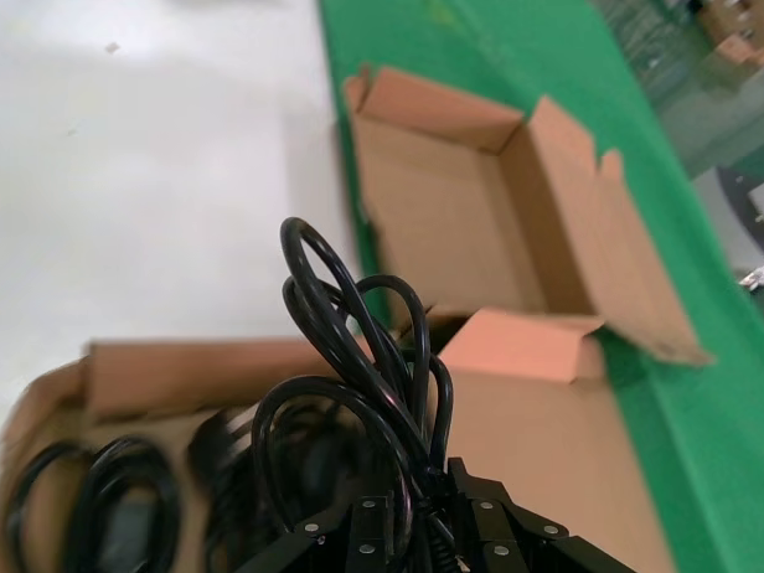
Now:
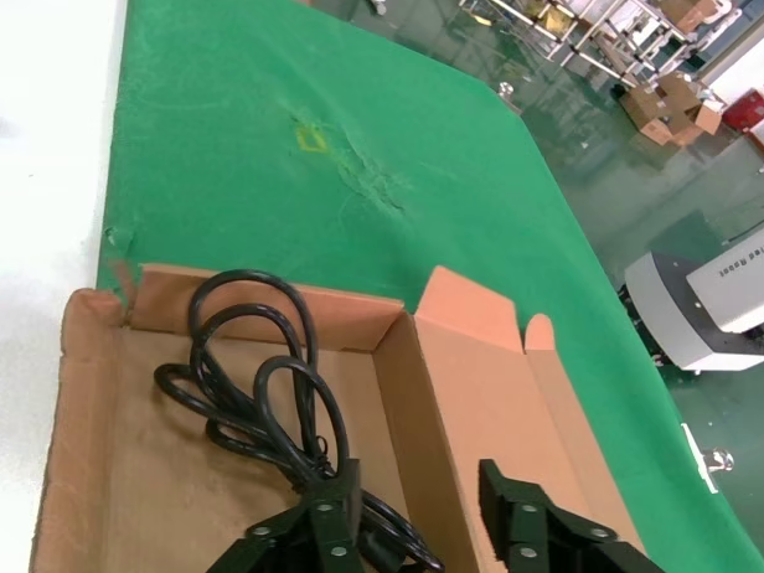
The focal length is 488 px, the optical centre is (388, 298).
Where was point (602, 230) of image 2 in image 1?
hidden
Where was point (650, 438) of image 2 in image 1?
[695, 247]
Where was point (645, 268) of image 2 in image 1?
[709, 182]
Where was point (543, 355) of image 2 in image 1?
[614, 180]
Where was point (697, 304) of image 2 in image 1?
[757, 218]
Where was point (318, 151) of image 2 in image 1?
[446, 24]
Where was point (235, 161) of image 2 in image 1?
[395, 24]
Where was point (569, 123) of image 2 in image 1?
[638, 43]
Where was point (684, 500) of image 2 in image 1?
[717, 288]
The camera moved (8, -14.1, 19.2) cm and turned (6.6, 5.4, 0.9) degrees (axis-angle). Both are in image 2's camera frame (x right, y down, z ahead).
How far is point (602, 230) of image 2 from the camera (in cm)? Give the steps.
In image 1: hidden, so can't triangulate
Depth ≈ 283.3 cm
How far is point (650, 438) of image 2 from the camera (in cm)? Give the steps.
In image 1: (695, 247)
Lens distortion: small
With the camera's turn undone = (695, 247) rotated by (-6.6, -5.4, -0.9) degrees = (632, 300)
Parallax in y = 300 − 438 = -138 px
Pixels from centre = 300 − 298 = 2 px
Depth = (focal length × move down − pixels from centre × move ahead) / parallax = (488 × (-14.1) − 2 × 19.2) / (-138) = (-6880.8 − 38.4) / (-138) = -6919.2 / (-138) = 50.1 cm
